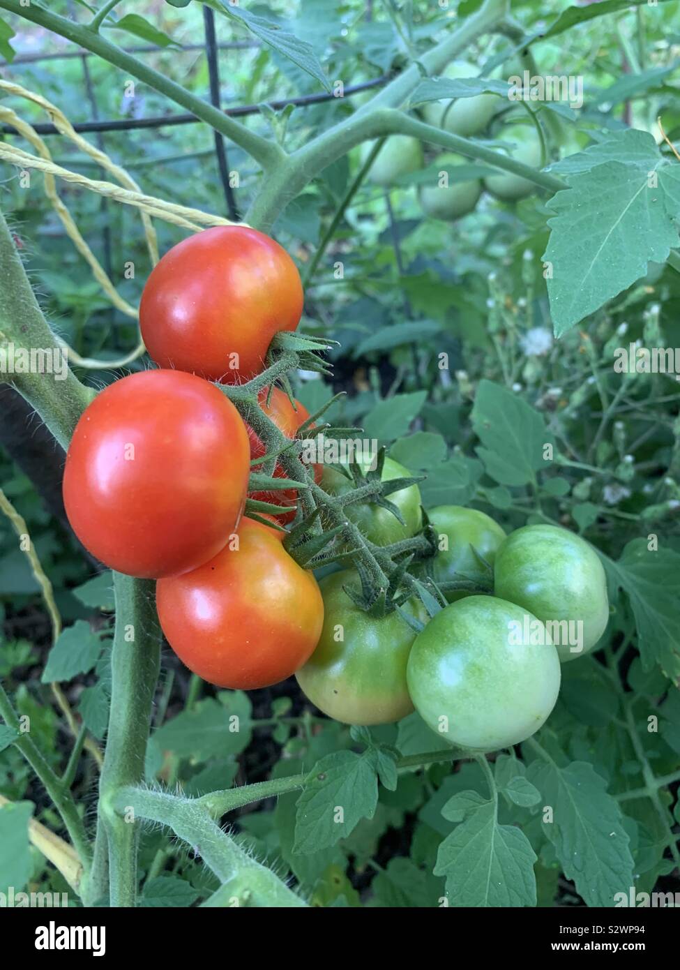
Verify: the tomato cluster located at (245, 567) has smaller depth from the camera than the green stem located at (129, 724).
yes
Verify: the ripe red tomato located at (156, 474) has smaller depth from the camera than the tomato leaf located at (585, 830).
yes
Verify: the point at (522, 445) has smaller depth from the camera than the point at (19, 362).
no
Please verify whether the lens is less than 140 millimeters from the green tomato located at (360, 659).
no
